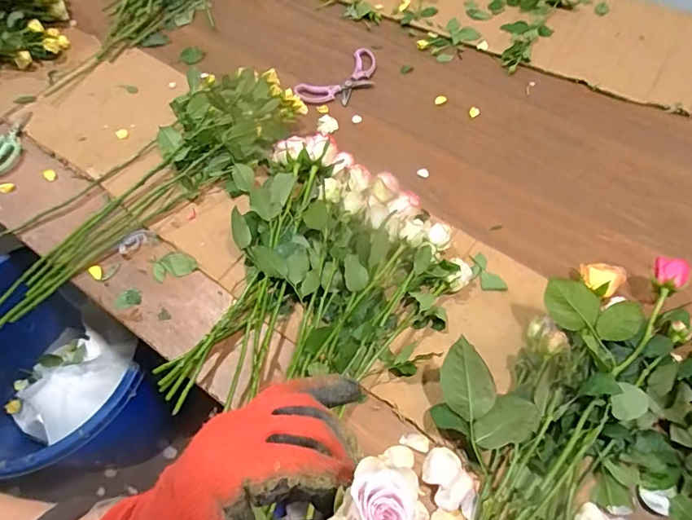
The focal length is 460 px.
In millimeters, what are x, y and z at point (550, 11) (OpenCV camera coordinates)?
(445, -538, 1002)

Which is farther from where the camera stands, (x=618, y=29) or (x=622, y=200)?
(x=618, y=29)

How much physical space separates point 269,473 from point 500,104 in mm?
861

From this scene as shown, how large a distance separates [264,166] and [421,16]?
1.674 feet

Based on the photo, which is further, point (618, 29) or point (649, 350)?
point (618, 29)

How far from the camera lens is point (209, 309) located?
70.9cm

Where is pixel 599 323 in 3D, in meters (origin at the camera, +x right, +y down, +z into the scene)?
(0.325, 0.082, 0.591)

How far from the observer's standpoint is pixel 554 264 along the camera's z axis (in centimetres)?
73.0

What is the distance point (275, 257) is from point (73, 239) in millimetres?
363

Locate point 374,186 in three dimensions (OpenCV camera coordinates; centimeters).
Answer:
(4.5, -11.7, 73.5)

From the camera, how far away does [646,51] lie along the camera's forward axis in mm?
932

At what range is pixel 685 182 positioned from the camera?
31.13 inches

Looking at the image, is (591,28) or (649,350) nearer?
(649,350)

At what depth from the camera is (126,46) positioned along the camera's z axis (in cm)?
102.8

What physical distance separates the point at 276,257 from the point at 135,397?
1.476ft

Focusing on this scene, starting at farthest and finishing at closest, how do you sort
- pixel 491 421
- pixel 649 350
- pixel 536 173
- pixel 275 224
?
pixel 536 173 → pixel 275 224 → pixel 649 350 → pixel 491 421

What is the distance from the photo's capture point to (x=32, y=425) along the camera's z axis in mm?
1073

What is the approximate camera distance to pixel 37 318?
1180 millimetres

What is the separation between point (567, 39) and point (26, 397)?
4.717 feet

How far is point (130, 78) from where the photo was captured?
0.97 meters

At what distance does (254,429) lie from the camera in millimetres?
228

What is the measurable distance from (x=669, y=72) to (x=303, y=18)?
0.76 meters

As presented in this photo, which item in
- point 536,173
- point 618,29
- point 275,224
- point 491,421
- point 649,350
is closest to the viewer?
point 491,421
